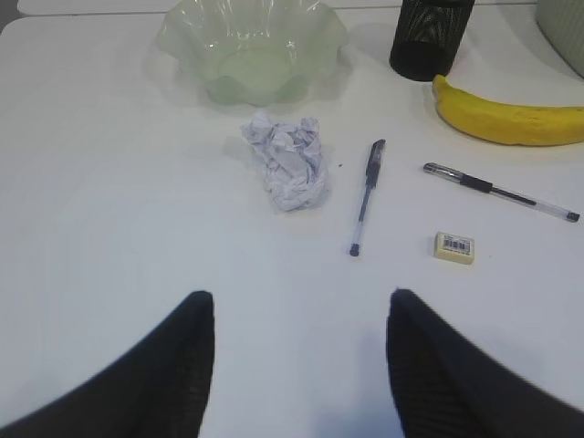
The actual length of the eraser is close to 34mm.
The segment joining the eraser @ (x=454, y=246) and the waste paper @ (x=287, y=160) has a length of 169mm.
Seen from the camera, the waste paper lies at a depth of 420mm.
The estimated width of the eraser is 23mm.
